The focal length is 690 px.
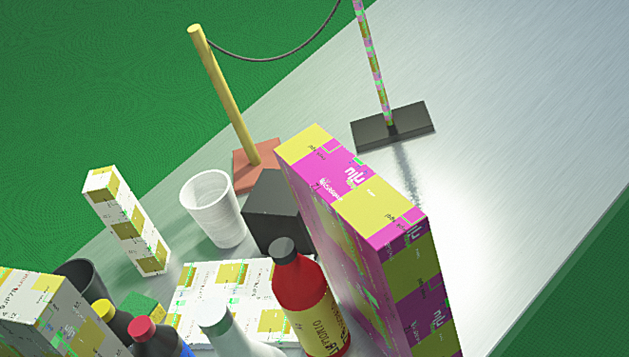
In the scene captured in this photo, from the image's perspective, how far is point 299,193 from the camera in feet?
2.48

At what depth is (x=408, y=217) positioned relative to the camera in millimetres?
626

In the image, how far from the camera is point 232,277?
39.40 inches

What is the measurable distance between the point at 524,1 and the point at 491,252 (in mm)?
596

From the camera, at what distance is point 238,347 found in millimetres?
607

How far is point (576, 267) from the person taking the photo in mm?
1634

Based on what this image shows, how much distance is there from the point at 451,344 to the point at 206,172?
0.47 meters

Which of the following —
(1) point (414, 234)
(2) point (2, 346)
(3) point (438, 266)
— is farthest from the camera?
(2) point (2, 346)

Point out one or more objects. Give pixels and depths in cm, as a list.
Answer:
- cup [219, 213]: 100.6 cm
- box [126, 220]: 98.3 cm

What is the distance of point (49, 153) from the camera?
2632 millimetres

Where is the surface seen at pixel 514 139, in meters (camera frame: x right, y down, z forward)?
(0.303, -0.059, 1.061)

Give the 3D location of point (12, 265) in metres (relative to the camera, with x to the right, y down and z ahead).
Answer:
(-0.985, 0.282, 2.220)

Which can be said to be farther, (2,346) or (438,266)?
(2,346)

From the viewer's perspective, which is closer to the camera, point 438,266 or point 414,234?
point 414,234

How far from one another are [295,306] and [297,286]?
1.09 inches

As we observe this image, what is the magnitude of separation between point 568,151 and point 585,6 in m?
0.37

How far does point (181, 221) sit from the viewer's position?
114.2 cm

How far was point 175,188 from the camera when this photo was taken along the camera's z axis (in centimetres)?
120.8
